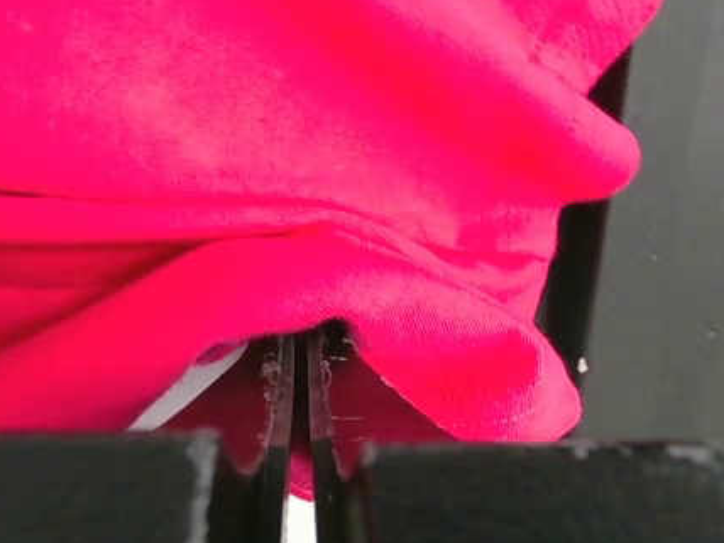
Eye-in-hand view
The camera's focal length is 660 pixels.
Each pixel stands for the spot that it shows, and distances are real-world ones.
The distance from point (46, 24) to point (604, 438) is 21.9 cm.
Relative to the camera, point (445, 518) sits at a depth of 3.3 cm.
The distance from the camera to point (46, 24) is 11.3 cm.
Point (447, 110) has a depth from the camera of 14.4 cm.
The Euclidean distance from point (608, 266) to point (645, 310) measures 2.7 cm.
